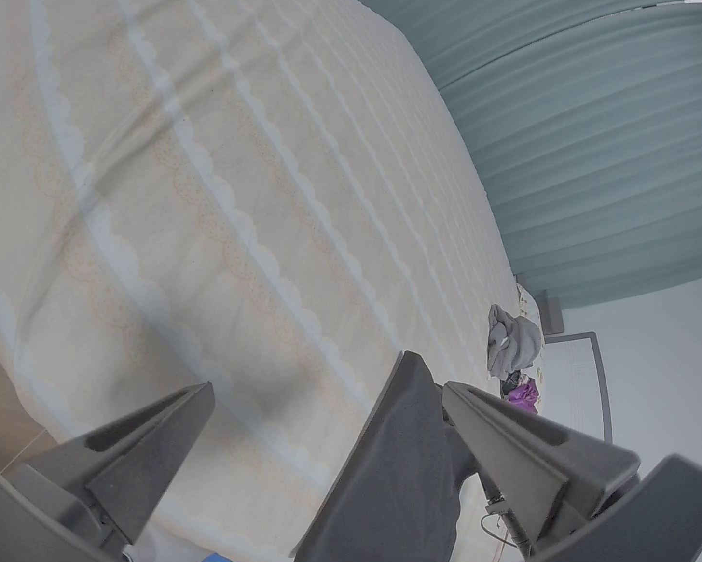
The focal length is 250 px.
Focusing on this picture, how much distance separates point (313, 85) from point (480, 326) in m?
0.570

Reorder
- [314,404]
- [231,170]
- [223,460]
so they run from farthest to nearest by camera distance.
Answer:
[314,404], [231,170], [223,460]

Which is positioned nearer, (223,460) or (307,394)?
(223,460)

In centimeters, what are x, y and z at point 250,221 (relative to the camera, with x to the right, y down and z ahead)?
(-7.0, -4.1, 16.2)

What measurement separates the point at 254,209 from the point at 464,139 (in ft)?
5.149

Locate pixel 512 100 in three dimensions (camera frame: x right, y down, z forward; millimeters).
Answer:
(909, -965, 1049)

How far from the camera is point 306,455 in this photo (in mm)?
162

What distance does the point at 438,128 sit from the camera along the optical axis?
2.250ft

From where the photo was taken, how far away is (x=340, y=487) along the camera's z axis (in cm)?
17.2

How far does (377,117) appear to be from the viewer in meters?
0.352

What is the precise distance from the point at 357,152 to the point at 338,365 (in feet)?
0.791

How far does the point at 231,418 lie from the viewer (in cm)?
12.9

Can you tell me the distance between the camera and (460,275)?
491 millimetres

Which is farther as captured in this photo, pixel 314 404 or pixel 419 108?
pixel 419 108

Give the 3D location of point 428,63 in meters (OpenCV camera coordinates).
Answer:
(0.472, -1.235, 1.115)

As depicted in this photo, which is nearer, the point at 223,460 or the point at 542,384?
the point at 223,460

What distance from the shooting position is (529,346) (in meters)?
0.578

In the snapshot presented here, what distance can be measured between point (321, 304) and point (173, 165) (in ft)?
0.478

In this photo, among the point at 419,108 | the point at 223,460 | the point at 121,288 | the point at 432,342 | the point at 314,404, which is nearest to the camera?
the point at 121,288

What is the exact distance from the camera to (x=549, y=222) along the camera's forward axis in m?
1.319

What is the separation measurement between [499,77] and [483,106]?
196 millimetres

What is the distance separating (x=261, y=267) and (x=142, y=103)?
140 mm

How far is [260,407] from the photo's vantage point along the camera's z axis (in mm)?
145
